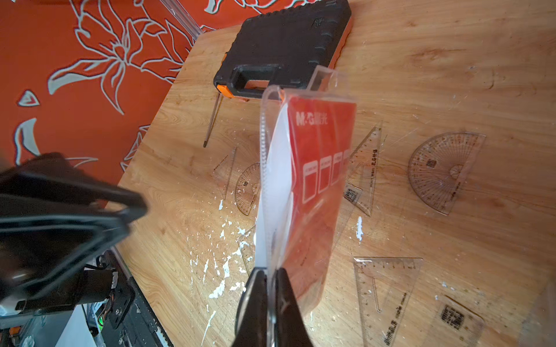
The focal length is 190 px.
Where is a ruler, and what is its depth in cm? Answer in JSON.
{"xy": [385, 276], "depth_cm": 22.4}
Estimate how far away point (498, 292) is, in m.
0.18
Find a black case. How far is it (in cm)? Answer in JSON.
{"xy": [286, 41], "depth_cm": 37.3}
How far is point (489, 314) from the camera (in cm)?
17.8
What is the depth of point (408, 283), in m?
0.21
